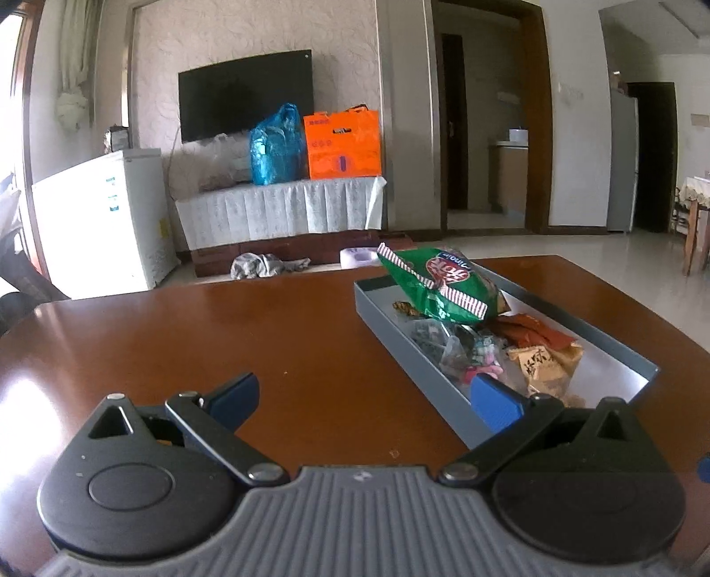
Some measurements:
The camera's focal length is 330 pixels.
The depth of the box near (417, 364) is 28.7 cm.
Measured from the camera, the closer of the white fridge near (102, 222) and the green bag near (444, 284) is the green bag.
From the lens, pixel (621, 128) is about 254.9 cm away.
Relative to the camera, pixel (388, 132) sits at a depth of 227.0 cm.
